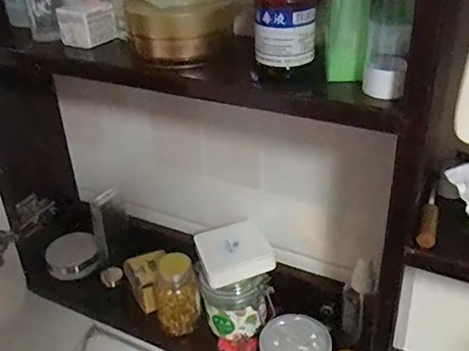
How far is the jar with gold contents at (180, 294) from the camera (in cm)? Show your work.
Edges: (172, 252), (182, 336)
True size ≈ 9.8 cm
Apparent size = √((182 − 172)² + (336 − 252)²) = 85 px
Focal length ≈ 510 px
Depth = focal length × true size / apparent size = 510 × 9.8 / 85 = 58.8 cm
